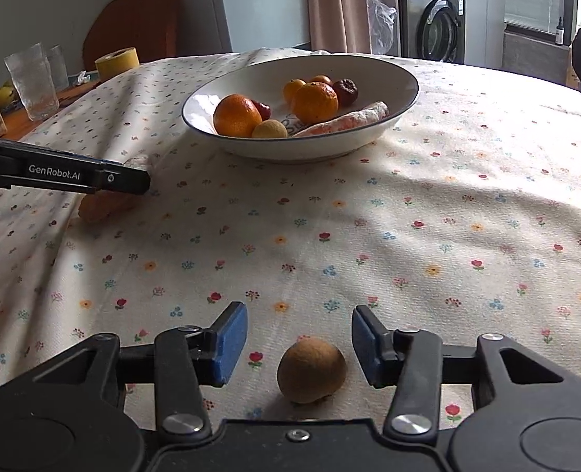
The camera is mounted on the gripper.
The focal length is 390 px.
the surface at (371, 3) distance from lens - 1278 millimetres
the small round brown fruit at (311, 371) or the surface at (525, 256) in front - The small round brown fruit at (311, 371)
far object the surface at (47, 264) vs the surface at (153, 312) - The surface at (47, 264)
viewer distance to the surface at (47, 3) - 1003 millimetres
